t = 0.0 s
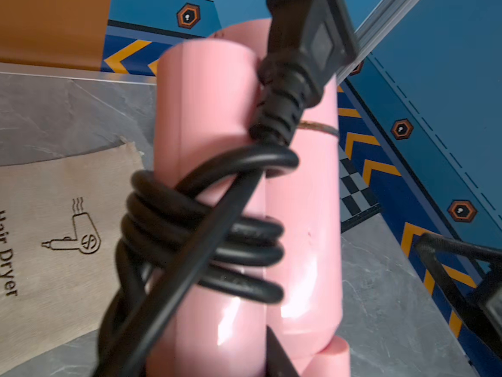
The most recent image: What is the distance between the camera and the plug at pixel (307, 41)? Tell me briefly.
0.076 m.
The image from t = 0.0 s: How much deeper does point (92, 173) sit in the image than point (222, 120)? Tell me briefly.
Around 0.286 m deeper.
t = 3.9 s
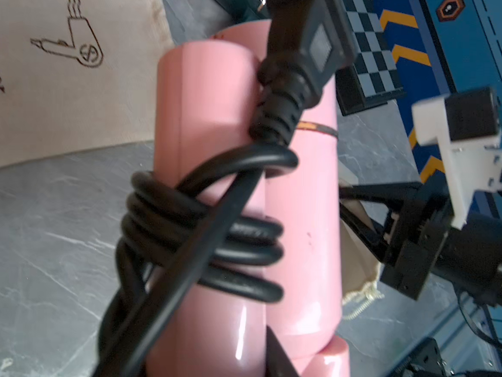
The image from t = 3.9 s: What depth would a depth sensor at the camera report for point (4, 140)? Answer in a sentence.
I'd estimate 0.207 m.
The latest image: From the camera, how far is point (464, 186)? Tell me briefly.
Approximately 0.244 m.
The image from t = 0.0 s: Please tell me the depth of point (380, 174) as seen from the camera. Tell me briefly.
Around 0.769 m.
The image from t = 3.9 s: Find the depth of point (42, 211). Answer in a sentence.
It's 0.219 m away.
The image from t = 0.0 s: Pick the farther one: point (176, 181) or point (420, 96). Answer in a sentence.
My answer is point (420, 96).
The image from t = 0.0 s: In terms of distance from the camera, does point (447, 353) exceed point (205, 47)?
Yes.
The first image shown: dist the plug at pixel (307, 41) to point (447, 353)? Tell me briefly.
Just about 0.686 m.
